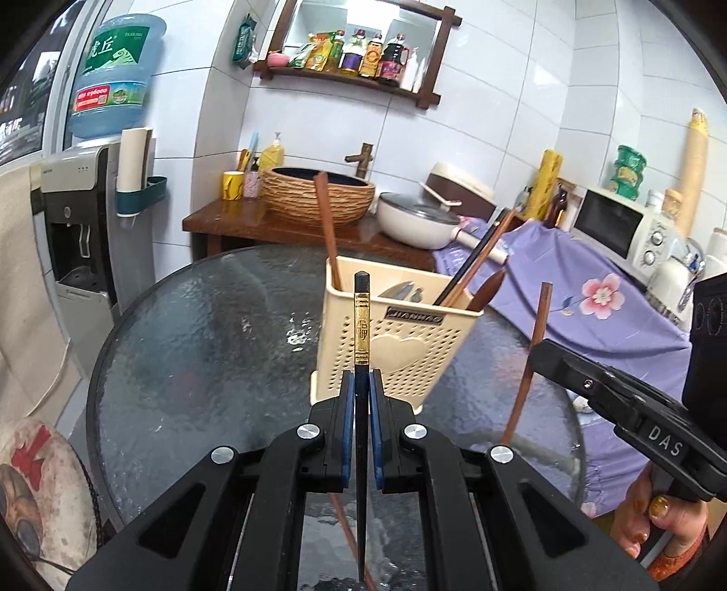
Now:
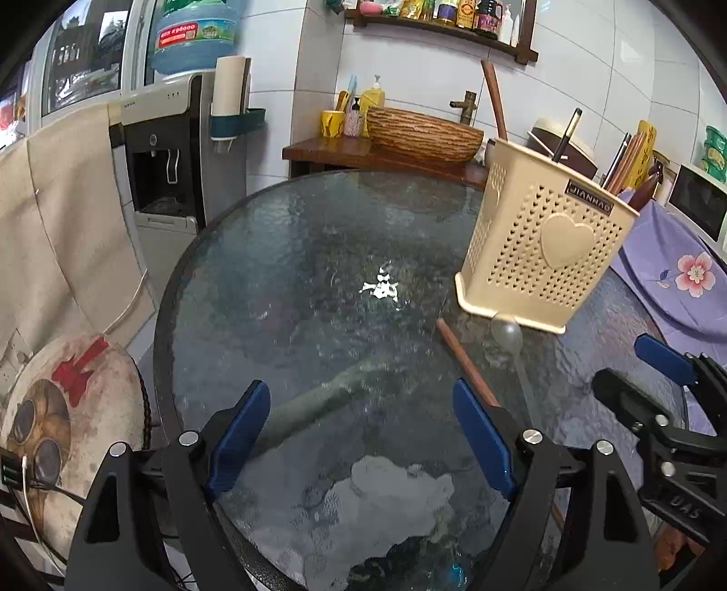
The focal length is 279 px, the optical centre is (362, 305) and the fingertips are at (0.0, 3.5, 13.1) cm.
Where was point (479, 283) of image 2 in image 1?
[323, 387]
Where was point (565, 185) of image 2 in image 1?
[384, 312]
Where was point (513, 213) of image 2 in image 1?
[336, 341]
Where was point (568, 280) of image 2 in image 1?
[408, 378]
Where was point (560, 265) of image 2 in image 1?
[395, 370]
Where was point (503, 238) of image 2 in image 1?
[333, 357]
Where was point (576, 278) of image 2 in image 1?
[417, 375]
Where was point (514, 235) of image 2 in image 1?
[341, 356]
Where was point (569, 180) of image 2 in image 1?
[388, 308]
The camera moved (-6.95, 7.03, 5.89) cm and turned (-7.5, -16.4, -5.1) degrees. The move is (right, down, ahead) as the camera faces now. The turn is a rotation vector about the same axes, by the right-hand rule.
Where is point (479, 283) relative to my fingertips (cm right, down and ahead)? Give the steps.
Match in image 1: (323, 387)
Lens distortion: too large to triangulate
Depth by eye ≈ 23.4 cm
Right of the camera ≈ 10.4 cm
Down from the camera ≈ -2.0 cm
From the fingertips = (right, down, depth) - fingertips = (10.4, -2.0, 23.4) - (0.0, 3.5, 13.1) = (10.4, -5.5, 10.3) cm
Between the fingers? no
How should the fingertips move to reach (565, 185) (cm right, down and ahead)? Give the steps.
Match in image 1: (384, 312)
Lens distortion: too large to triangulate
Depth by eye ≈ 15.3 cm
Right of the camera ≈ 15.2 cm
Down from the camera ≈ -9.0 cm
From the fingertips = (right, down, depth) - fingertips = (15.2, -9.0, 15.3) - (0.0, 3.5, 13.1) = (15.2, -12.5, 2.2) cm
Between the fingers? no
